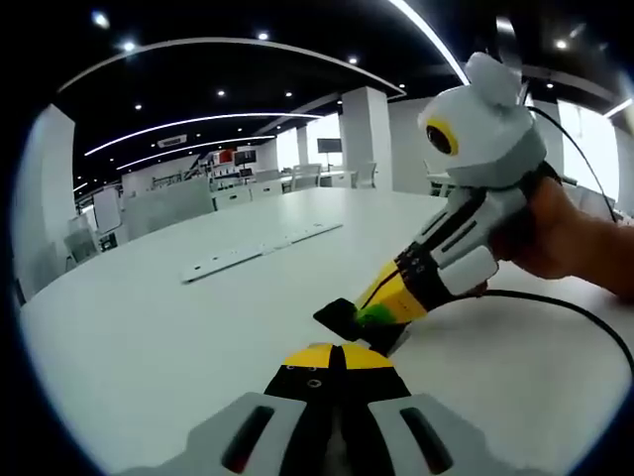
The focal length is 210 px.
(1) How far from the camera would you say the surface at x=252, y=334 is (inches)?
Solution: I'd estimate 5.9 in.
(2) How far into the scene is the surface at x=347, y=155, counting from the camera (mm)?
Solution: I'd estimate 4347 mm.
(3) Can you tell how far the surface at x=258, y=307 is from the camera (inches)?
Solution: Maybe 7.3 in.
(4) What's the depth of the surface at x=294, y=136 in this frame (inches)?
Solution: About 233.0 in from the camera.
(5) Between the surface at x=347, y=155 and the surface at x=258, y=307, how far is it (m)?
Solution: Close to 4.652 m.
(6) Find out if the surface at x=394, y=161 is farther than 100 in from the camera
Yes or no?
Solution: yes
